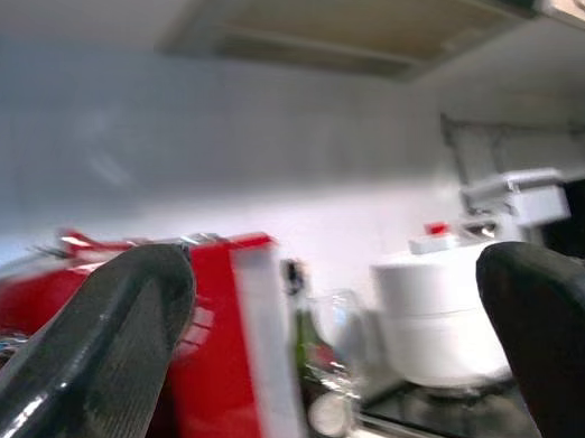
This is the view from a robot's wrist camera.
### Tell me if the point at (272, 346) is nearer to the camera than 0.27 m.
Nope.

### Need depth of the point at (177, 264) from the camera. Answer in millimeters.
89 mm.

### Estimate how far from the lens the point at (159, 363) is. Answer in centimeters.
8.1 cm.

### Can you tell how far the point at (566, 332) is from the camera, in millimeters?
69 mm.

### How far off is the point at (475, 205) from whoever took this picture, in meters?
1.045 m.

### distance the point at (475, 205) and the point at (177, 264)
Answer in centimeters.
105.8 cm.

